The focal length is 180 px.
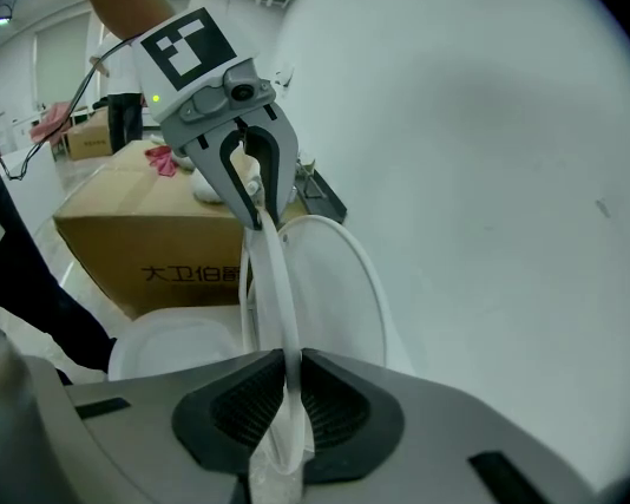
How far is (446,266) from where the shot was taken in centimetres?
29.0

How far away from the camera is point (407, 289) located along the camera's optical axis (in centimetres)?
36.1

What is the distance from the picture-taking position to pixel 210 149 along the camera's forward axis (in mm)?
121

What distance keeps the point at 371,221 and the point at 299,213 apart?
0.204 metres

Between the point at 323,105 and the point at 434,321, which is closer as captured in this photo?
the point at 434,321

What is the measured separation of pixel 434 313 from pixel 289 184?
342mm

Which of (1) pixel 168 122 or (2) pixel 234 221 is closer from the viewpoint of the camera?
(1) pixel 168 122

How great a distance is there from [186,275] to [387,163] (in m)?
0.641

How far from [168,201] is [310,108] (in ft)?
2.607

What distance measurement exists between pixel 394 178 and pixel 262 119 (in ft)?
1.134

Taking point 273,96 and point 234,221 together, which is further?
point 234,221

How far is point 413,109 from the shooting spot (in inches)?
12.41

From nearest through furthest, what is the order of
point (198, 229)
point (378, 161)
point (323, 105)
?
point (198, 229)
point (378, 161)
point (323, 105)

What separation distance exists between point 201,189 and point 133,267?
0.308m

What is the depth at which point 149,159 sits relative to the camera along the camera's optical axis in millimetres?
431

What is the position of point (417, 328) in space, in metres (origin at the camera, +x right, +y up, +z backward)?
(0.214, -0.156, -0.330)

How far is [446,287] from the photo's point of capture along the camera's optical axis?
0.288 meters

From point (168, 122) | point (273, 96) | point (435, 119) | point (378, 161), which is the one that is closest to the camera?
point (168, 122)

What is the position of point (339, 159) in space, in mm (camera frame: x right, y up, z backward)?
(87, 315, -576)

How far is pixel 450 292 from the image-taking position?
0.920 feet

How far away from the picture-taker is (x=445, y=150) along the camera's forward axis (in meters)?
0.275

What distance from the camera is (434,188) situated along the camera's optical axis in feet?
0.999

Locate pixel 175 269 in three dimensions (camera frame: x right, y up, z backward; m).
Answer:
(-0.407, -0.051, -0.428)
